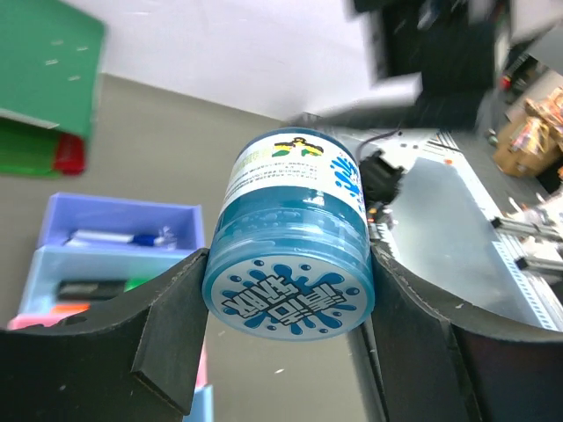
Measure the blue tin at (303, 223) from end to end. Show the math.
True span ~ 8.6 cm
Edge pixels: (278, 338), (323, 134)
Span in the image = sqrt((323 - 278)**2 + (338 - 134)**2) = 209 px
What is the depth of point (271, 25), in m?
0.696
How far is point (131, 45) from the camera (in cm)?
68.2
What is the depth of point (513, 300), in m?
0.766
